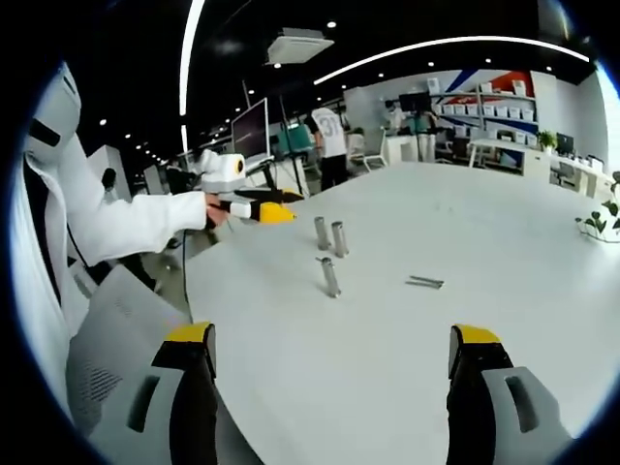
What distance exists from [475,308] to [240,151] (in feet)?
3.293

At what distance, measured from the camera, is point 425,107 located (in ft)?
9.363

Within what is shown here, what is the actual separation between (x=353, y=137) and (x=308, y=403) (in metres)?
3.665

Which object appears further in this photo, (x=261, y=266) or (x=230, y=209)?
(x=261, y=266)

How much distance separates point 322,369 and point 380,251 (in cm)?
23.4

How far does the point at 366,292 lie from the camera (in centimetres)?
28.1

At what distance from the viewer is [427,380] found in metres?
0.145

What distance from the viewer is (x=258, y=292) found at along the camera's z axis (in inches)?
13.09

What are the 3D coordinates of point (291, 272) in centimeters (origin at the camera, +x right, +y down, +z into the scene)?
(-5.5, 6.3, 36.4)

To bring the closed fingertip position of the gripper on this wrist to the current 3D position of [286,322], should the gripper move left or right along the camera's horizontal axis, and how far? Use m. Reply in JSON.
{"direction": "left", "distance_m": 0.053}

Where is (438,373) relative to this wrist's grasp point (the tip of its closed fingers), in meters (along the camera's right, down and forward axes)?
(0.112, 0.073, 0.021)

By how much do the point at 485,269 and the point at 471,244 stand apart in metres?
0.076

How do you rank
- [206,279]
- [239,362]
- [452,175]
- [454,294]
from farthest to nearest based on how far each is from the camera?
[452,175] > [206,279] > [454,294] > [239,362]

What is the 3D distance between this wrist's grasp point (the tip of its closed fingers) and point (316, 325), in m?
0.133

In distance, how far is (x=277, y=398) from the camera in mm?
161

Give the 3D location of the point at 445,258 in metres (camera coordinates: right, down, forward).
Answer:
(0.206, 0.034, 0.299)

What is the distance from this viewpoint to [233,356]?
0.709 feet

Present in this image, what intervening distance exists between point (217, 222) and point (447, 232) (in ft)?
1.451

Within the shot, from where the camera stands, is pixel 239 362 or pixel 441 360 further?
pixel 239 362

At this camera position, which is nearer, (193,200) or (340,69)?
(193,200)

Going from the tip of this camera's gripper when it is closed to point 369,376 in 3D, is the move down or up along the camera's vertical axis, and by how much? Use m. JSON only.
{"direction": "down", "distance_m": 0.078}

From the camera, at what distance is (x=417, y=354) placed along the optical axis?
0.578 ft

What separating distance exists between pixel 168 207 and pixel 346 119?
5853mm

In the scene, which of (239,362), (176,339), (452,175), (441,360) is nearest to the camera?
(176,339)

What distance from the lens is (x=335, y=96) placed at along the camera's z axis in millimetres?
4782

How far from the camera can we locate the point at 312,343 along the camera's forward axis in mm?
223

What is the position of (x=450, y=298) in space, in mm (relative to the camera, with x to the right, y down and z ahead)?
(170, 81, 225)
